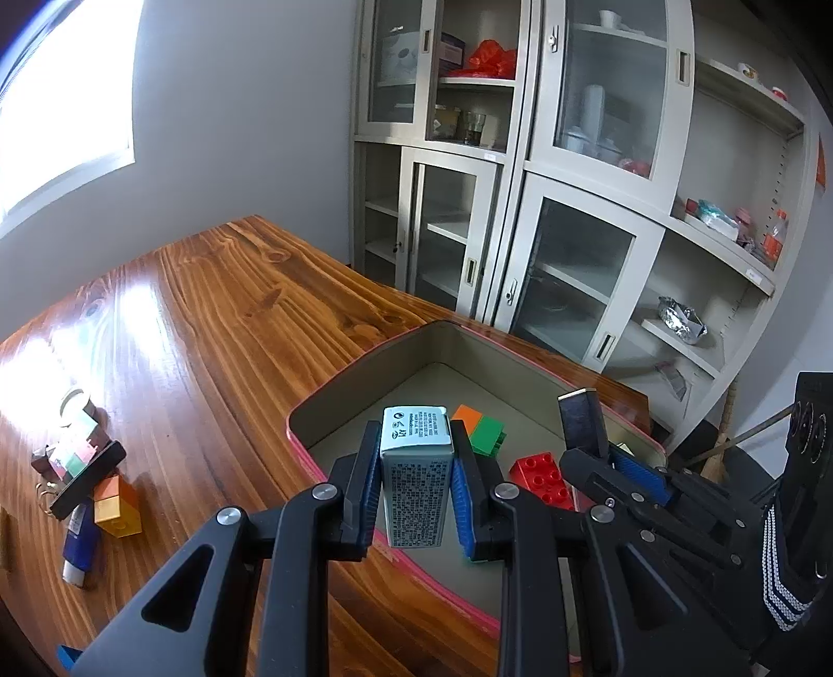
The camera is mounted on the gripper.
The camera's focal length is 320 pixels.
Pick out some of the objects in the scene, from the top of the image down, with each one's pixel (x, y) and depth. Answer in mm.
white metal cabinet: [446, 200]; 1242 mm
white metal cabinet: [580, 262]; 927 mm
orange toy brick: [470, 417]; 238 mm
black plastic bar: [583, 427]; 148 mm
green toy brick: [486, 439]; 224 mm
red toy brick: [539, 474]; 212 mm

